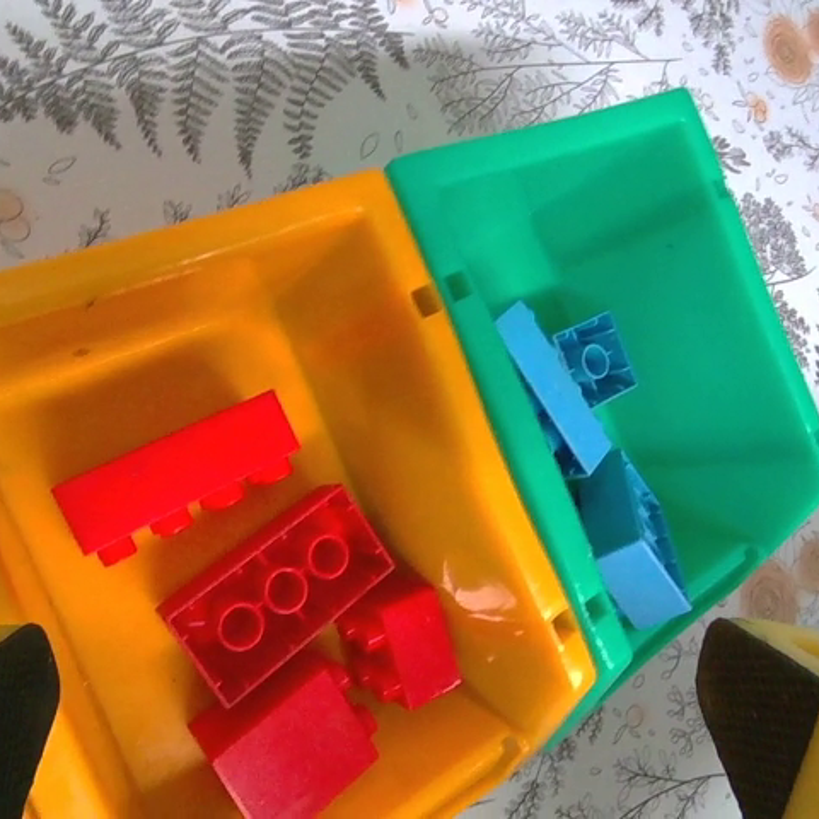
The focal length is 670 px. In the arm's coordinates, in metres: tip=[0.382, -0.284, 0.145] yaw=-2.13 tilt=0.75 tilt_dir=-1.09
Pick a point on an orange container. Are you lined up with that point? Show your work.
Orange container: pixel (118, 260)
Where the gripper would land if lowered vertically: (214, 594)
Offset right in the picture ≈ -0.034 m
Offset up in the picture ≈ 0.071 m
Picture right, in the arm's axes = (cos(yaw), sin(yaw)) = (cos(-2.13), sin(-2.13)) = (-0.531, -0.848)
Picture up, in the arm's axes = (-sin(yaw), cos(yaw)) = (0.848, -0.531)
Move = offset right × picture right + offset up × picture up = -0.034 × (-0.531, -0.848) + 0.071 × (0.848, -0.531) = (0.078, -0.009) m
New position = tip + move = (0.382, -0.284) + (0.078, -0.009) = (0.460, -0.293) m
Distance to move = √(0.078² + (-0.009)²) = 0.079 m
Lined up (within 0.02 m)? 0.079 ≥ 0.02, so no
